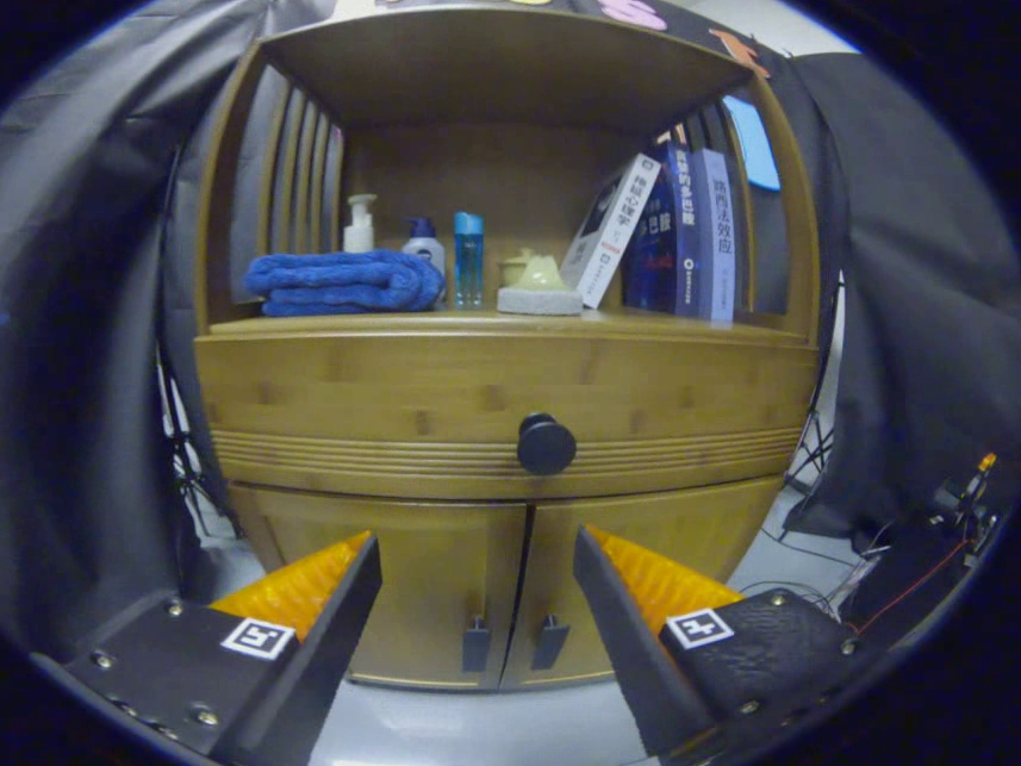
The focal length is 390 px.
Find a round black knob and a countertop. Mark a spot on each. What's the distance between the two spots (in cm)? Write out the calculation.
Round black knob: pixel (547, 444), depth ≈ 23.8 cm
Countertop: pixel (491, 325), depth ≈ 26.1 cm
Offset in the image plane ≈ 9.6 cm
Depth offset = 26.1 - 23.8 = 2.3 cm
Distance = sqrt(offset in the image plane^2 + depth offset^2) = sqrt(9.6^2 + 2.3^2) = 9.9 cm
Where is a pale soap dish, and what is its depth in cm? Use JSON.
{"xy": [539, 288], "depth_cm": 30.0}
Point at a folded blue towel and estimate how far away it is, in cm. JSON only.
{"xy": [343, 280], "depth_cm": 30.2}
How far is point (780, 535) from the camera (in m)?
0.907
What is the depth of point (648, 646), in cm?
6.6
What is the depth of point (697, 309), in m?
0.416
